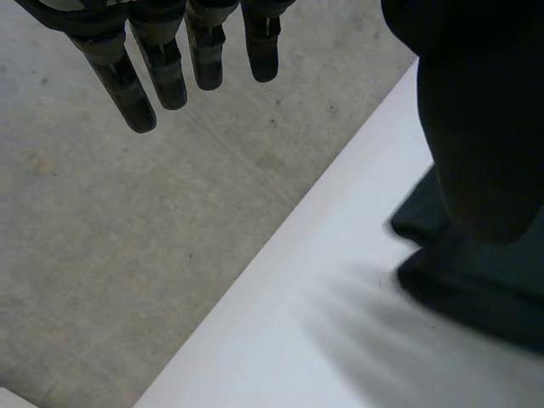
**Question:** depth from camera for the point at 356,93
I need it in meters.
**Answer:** I'd say 0.726 meters.

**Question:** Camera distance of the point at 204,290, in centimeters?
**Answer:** Estimated at 65.1 centimeters.

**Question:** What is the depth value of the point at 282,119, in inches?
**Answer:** 26.9 inches.

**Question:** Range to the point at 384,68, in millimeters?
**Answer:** The point at 384,68 sits about 743 millimeters away.

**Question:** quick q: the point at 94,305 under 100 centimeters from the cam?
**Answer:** Yes.

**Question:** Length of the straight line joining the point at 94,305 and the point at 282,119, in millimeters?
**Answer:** approx 502 millimeters

